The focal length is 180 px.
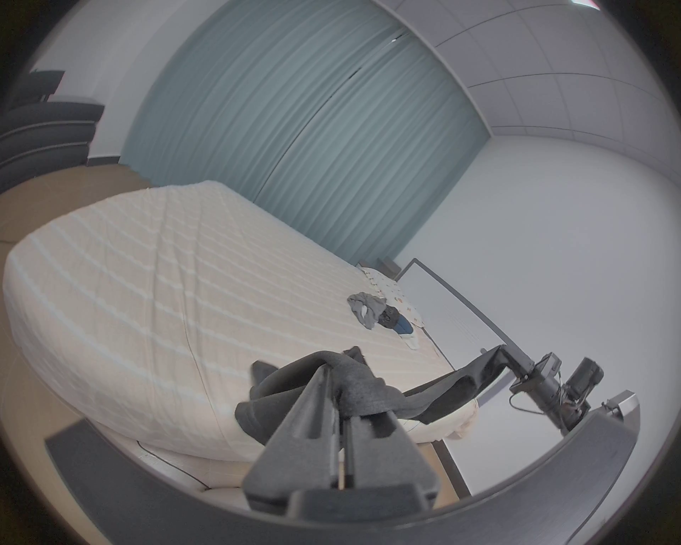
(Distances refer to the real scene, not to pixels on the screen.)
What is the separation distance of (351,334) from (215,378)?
21.35 inches

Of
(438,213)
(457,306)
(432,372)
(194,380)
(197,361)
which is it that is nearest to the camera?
(194,380)

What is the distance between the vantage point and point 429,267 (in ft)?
5.80

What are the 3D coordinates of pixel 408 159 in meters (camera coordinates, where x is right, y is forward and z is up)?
(0.731, 1.697, 1.187)

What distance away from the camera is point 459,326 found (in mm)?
1226

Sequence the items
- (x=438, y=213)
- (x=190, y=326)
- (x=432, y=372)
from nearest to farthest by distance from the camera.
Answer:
(x=190, y=326), (x=432, y=372), (x=438, y=213)

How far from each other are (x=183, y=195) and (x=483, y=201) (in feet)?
7.92

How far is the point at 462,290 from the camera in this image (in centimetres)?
136.1

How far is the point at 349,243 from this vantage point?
2.02 metres

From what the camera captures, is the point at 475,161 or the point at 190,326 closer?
the point at 190,326

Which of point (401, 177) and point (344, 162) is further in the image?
point (401, 177)

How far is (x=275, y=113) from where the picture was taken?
1244 millimetres

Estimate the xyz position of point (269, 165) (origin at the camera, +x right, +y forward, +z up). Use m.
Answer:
(-0.638, 1.460, 0.961)

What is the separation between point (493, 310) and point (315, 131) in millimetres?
2061

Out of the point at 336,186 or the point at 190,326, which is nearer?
the point at 190,326

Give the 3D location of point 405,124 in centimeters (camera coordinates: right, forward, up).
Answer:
(67.4, 150.3, 150.2)

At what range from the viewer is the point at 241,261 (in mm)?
621

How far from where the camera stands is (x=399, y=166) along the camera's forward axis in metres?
1.72

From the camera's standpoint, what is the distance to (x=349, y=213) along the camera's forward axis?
1.86m

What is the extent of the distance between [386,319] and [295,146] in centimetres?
160.2

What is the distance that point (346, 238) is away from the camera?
199.1cm

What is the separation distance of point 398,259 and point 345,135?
1502mm

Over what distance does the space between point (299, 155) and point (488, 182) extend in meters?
1.99
